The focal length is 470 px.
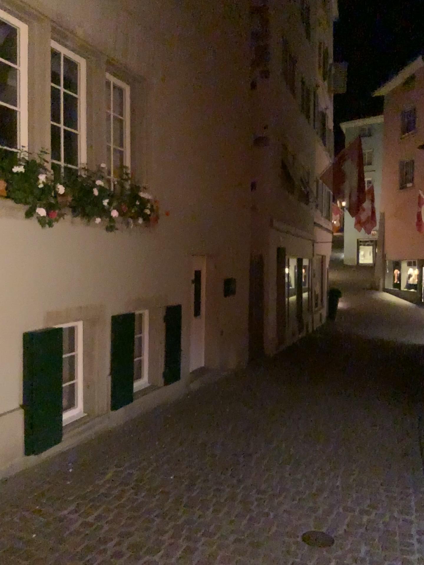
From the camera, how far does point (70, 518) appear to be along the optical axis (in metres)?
3.12

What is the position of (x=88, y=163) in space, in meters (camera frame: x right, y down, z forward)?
(-1.24, -1.14, 4.79)

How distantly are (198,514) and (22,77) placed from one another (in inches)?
142

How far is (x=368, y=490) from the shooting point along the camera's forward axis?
3.70 metres

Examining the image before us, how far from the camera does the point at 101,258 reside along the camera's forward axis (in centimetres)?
486

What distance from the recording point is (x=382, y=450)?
4551 millimetres

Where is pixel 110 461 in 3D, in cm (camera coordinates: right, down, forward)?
(-87, 160, 410)

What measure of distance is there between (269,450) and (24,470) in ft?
7.06

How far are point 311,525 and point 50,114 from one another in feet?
12.9

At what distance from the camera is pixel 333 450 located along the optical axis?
4496 millimetres

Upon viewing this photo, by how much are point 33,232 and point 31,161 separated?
0.58m

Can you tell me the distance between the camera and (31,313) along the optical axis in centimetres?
402

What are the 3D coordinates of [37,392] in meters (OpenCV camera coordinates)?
(-1.46, 0.98, 3.97)

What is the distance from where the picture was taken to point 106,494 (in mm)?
3479

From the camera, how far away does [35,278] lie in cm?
403

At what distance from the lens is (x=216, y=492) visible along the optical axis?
3549mm
